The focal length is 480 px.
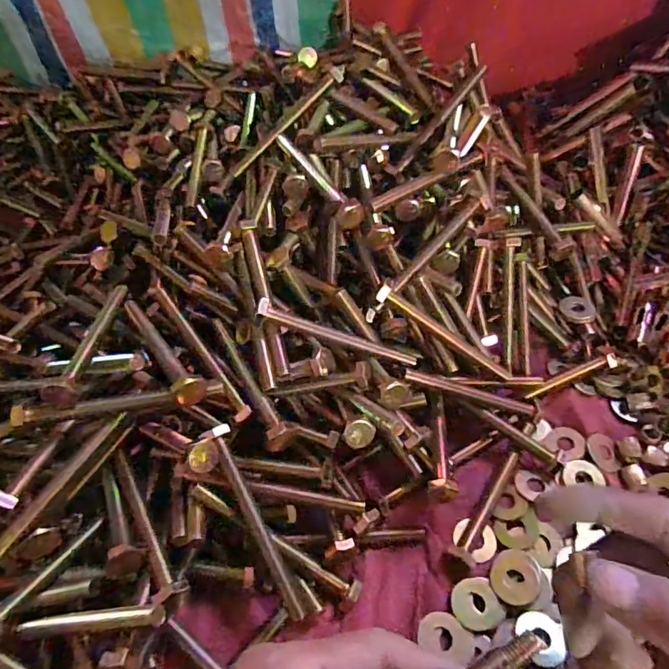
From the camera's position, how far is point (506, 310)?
0.34 metres

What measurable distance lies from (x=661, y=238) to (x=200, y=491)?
36.9cm

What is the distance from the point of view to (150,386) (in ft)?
0.88

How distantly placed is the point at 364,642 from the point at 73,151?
0.50m

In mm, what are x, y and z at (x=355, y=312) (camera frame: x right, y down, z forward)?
(13, -13, 293)

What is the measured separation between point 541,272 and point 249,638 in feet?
1.07

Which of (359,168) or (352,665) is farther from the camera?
(359,168)

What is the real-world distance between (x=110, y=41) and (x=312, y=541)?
21.19 inches

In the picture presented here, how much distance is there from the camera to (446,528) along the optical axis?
0.28m

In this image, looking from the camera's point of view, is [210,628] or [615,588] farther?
[210,628]

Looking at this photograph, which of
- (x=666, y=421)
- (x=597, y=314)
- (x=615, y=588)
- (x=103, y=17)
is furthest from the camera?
(x=103, y=17)

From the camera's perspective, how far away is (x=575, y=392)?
33.6 cm

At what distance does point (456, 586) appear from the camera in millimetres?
259

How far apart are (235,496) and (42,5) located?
538mm

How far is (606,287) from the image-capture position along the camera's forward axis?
370 millimetres

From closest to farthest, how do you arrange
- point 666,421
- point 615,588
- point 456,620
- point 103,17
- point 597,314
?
1. point 615,588
2. point 456,620
3. point 666,421
4. point 597,314
5. point 103,17

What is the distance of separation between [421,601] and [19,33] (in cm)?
65.5

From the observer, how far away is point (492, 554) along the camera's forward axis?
272 millimetres

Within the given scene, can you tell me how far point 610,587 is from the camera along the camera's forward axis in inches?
7.15

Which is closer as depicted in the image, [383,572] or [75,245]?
[383,572]

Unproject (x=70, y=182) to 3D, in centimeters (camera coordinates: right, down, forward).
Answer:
(-25.9, -14.9, 46.7)

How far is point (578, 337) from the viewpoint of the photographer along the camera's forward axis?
1.167 feet

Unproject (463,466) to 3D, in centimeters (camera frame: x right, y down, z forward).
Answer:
(8.3, 8.5, 30.6)
